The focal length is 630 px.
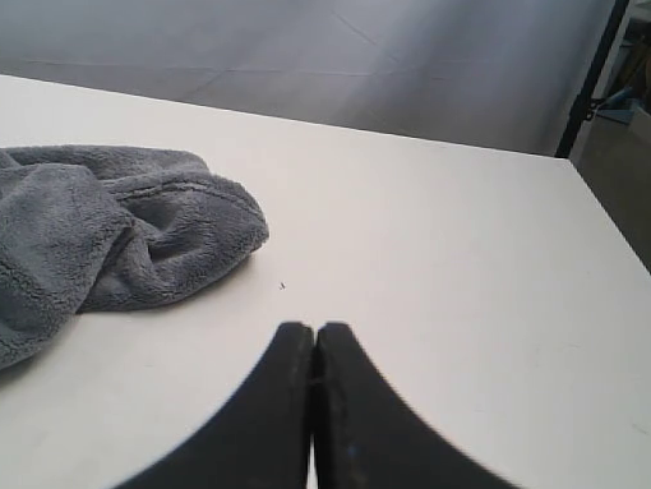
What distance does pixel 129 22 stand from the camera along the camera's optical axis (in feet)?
3.454

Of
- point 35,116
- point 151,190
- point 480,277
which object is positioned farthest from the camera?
point 35,116

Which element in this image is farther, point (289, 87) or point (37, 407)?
point (289, 87)

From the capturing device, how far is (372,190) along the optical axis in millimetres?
594

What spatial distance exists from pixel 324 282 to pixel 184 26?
2.492 feet

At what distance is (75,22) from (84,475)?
3.093 feet

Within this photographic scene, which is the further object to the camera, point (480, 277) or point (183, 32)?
point (183, 32)

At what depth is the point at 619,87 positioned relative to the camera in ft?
11.897

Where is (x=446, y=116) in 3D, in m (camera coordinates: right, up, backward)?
(0.225, 0.239, -1.178)

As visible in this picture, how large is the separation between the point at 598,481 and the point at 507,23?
92.3 centimetres

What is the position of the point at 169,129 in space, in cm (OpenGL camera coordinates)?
(-15.5, 11.4, -61.8)

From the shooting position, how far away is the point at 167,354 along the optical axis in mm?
375

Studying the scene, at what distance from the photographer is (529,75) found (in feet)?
3.808

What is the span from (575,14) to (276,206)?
0.840 m

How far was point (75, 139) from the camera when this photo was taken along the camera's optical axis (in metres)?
0.565

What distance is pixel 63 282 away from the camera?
349mm

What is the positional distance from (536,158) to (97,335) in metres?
0.543

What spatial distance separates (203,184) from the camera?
0.427 metres

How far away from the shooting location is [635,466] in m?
0.373

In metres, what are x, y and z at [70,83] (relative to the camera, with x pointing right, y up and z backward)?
(-0.453, 0.286, -1.104)

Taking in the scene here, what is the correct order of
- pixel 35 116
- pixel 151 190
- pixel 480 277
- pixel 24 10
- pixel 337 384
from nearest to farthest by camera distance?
1. pixel 337 384
2. pixel 151 190
3. pixel 480 277
4. pixel 35 116
5. pixel 24 10

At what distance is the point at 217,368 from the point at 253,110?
0.831 meters
